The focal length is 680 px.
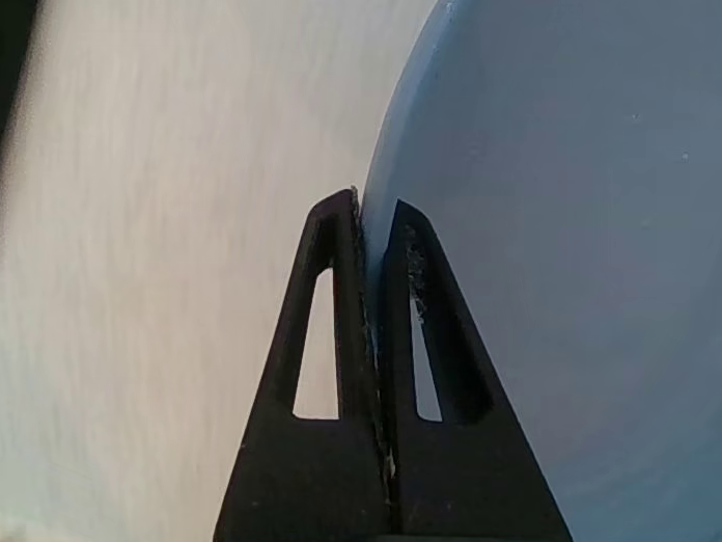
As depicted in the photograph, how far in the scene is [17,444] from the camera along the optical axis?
0.285 m

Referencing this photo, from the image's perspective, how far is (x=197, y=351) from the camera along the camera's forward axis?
29.0cm

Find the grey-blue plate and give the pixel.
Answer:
[665,207]

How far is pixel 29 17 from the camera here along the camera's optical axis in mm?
240

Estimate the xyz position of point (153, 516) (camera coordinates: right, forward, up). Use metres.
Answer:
(-0.096, 0.305, -0.113)

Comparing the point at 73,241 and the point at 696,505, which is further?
the point at 73,241

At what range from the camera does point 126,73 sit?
25.5 centimetres

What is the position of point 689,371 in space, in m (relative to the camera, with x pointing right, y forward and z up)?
(0.099, 0.216, -0.030)

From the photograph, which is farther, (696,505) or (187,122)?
(187,122)

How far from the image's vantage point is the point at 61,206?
0.265m

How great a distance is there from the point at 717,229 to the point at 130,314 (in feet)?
0.714

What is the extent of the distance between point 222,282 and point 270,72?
0.295ft

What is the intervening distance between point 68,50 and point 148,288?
101 millimetres

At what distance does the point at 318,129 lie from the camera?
0.273 meters

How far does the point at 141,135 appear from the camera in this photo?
0.264m

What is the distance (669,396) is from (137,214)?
203 mm

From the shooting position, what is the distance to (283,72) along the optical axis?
0.266 meters
